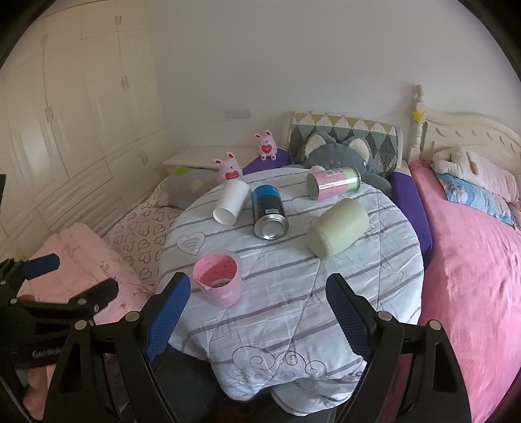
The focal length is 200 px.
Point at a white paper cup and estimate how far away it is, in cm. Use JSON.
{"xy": [234, 194], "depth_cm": 42.2}
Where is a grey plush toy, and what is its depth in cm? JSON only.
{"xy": [321, 150], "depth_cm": 97.7}
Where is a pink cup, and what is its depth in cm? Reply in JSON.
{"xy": [218, 270], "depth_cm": 30.4}
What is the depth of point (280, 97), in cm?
120.3
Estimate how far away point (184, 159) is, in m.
1.600
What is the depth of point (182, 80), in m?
1.424
